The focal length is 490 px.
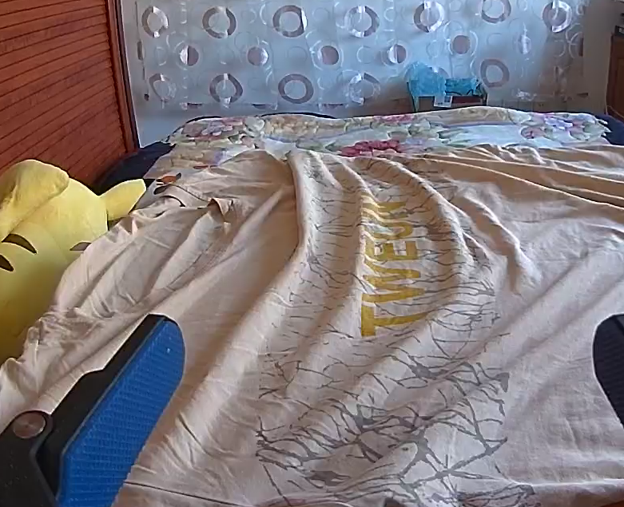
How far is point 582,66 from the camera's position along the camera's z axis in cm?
193.5

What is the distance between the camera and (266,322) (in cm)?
32.6

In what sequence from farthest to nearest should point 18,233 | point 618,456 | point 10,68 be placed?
point 10,68
point 18,233
point 618,456

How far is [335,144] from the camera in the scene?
1319 millimetres

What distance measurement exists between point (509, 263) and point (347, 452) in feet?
0.67

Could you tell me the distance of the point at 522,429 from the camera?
23.7 centimetres

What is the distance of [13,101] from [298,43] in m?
1.46

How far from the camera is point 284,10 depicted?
1931mm

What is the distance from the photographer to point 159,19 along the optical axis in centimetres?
196.5

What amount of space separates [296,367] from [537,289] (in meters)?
0.18

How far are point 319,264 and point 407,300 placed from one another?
8.0 centimetres

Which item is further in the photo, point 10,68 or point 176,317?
point 10,68

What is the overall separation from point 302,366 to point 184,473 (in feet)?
0.32

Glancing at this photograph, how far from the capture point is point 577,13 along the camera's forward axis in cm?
181.2

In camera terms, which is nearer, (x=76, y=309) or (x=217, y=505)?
(x=217, y=505)

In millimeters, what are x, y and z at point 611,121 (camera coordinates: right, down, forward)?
(980, -415, 1361)

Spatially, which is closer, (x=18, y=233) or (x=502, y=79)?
(x=18, y=233)

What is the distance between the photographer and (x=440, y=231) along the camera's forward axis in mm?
406

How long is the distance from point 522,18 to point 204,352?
214.1 centimetres

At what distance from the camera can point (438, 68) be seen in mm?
2012

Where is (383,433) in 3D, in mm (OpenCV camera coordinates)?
(35, 96, 246)

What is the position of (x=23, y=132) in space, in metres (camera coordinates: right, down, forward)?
(-0.579, -0.211, 0.833)

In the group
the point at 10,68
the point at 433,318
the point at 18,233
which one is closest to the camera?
the point at 433,318
